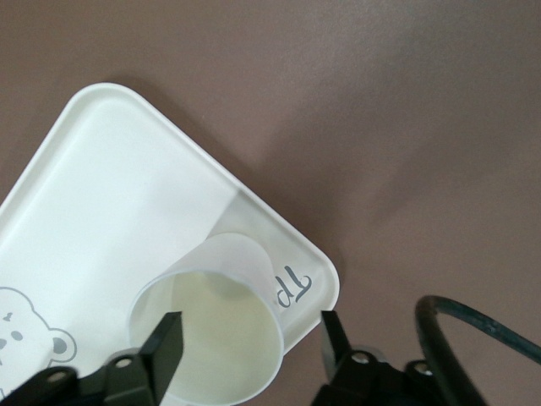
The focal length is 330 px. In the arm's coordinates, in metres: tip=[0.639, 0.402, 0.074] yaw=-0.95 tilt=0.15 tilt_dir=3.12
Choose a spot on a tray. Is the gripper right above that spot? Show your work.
Tray: pixel (117, 194)
Going straight down, the gripper lands at: (265, 263)
Gap right in the image ≈ -0.104 m
Gap up in the image ≈ 0.050 m
Image right, in the arm's axes = (cos(yaw), sin(yaw)) = (cos(-0.95), sin(-0.95)) = (0.582, -0.813)
Image up, in the arm's axes = (-sin(yaw), cos(yaw)) = (0.813, 0.582)
Move = gap right × image right + gap up × image up = -0.104 × (0.582, -0.813) + 0.050 × (0.813, 0.582) = (-0.020, 0.114) m
New position = tip + move = (0.639, 0.402) + (-0.020, 0.114) = (0.619, 0.516) m
Distance to move = √((-0.020)² + 0.114²) = 0.116 m
Lined up (within 0.02 m)? 0.116 ≥ 0.02, so no
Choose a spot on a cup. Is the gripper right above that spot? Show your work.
Cup: pixel (221, 285)
Going straight down, the gripper lands at: (265, 263)
Gap right in the image ≈ -0.032 m
Gap up in the image ≈ -0.015 m
Image right, in the arm's axes = (cos(yaw), sin(yaw)) = (cos(-0.95), sin(-0.95)) = (0.582, -0.813)
Image up, in the arm's axes = (-sin(yaw), cos(yaw)) = (0.813, 0.582)
Move = gap right × image right + gap up × image up = -0.032 × (0.582, -0.813) + (-0.015) × (0.813, 0.582) = (-0.031, 0.017) m
New position = tip + move = (0.639, 0.402) + (-0.031, 0.017) = (0.608, 0.419) m
Distance to move = √((-0.031)² + 0.017²) = 0.035 m
Lined up (within 0.02 m)? 0.035 ≥ 0.02, so no
